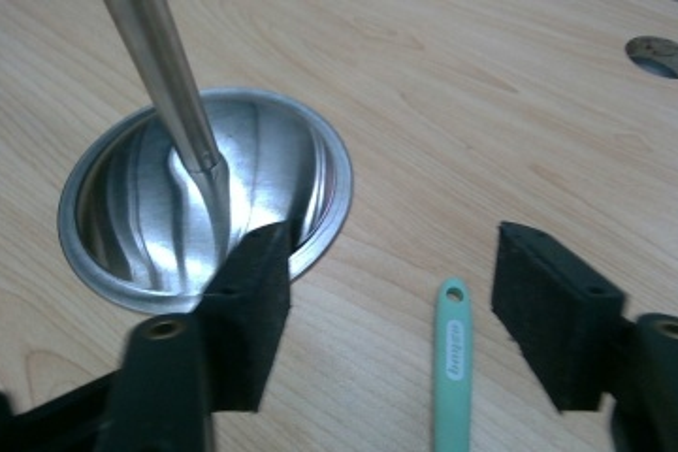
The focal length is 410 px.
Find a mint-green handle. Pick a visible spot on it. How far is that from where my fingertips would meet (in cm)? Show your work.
Where the fingertips would meet: pixel (391, 249), depth ≈ 11.2 cm
Mint-green handle: pixel (452, 317), depth ≈ 17.2 cm
Ahead = object depth − fingertip depth = 17.2 − 11.2 = 6.0 cm
Right of the fingertips ≈ 3.1 cm
Down from the fingertips ≈ 3.2 cm
Distance = √(ahead² + right² + down²) = √(6.0² + 3.1² + 3.2²) = 7.5 cm
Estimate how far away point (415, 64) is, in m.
0.276
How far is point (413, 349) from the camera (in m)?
0.171
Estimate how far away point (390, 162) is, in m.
0.227
